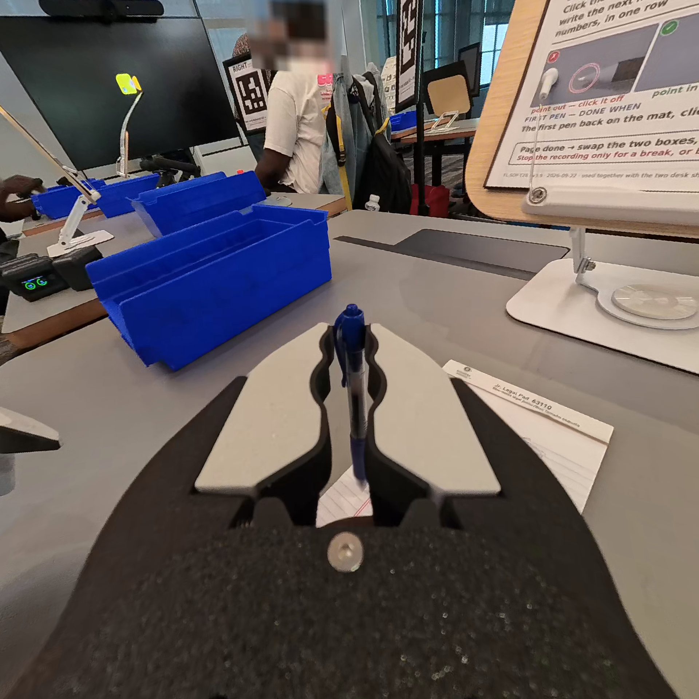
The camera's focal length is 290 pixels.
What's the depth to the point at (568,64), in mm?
216 mm

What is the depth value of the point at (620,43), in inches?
7.7 in

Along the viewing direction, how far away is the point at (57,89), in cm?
242.5 cm

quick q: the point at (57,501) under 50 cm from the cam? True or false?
True

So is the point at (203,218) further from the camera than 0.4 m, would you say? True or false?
True

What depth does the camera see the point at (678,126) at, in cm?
18.1 cm

